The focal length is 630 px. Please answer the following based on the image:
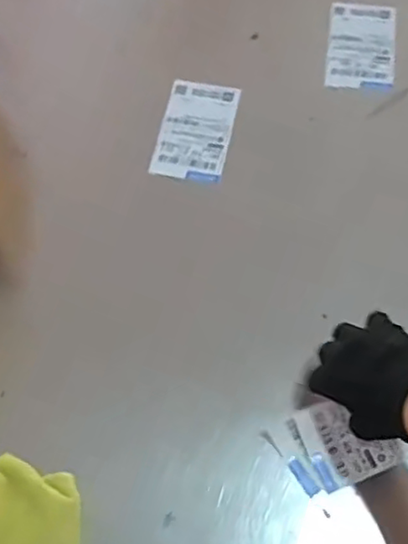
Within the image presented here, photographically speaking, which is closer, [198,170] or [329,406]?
[329,406]

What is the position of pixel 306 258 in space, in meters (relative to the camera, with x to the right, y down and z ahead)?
(0.124, -0.016, 0.765)

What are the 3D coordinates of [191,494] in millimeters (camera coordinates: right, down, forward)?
(-11, 193, 535)

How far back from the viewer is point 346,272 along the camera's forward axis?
761mm

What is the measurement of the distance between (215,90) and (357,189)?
0.20m

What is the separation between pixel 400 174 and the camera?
740 mm

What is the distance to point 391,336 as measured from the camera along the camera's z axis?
0.50 m

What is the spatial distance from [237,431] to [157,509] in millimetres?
96

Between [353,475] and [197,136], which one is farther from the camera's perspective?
[197,136]

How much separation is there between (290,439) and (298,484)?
1.51 inches

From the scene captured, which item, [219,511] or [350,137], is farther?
[350,137]

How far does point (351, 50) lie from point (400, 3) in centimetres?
9.7

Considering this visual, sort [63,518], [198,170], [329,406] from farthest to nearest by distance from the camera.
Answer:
[198,170], [329,406], [63,518]

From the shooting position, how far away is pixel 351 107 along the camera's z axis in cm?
73.8

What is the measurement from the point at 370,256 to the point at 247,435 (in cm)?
30.8

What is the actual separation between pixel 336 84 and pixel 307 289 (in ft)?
0.78

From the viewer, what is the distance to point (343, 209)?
2.480ft

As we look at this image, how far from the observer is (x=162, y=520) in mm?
525

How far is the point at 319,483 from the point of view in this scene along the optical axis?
0.53 metres

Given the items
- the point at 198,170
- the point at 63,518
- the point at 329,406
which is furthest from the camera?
the point at 198,170

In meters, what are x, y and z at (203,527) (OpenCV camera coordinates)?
(-0.001, 0.218, 0.523)

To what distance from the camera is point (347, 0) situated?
2.617 feet

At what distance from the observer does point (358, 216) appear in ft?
2.47
